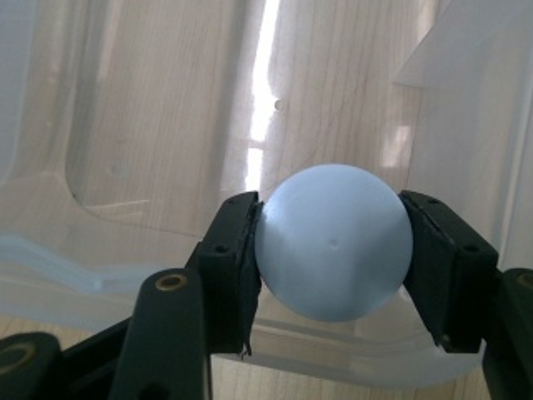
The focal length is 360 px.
Query: I'd like to know the width of the white ball. Reply in plain English.
Result: The white ball: about 3.8 centimetres.
